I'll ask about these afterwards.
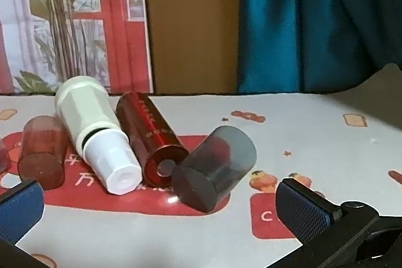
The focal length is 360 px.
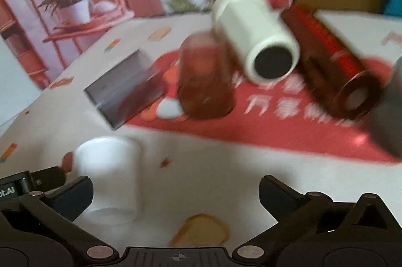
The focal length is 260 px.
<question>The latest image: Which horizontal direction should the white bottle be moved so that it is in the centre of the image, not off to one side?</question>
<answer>left</answer>
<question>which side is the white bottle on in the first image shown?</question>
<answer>left</answer>
